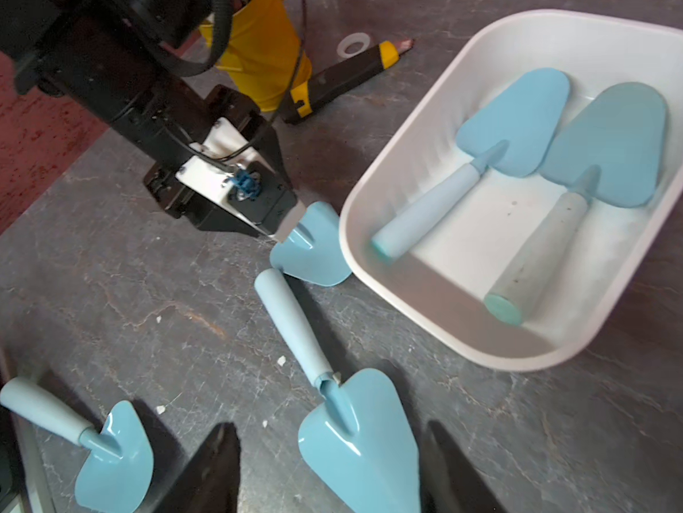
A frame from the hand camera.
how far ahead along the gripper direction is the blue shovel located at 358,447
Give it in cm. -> Around 9.7 cm
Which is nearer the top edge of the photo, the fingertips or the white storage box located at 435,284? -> The white storage box located at 435,284
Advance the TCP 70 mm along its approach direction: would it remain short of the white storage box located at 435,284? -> Yes
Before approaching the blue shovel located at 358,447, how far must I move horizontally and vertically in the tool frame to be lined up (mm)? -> Right by 21 mm and down by 136 mm
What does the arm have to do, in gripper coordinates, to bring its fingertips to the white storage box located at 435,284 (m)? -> Right by 0.083 m, down by 0.080 m and forward by 0.182 m
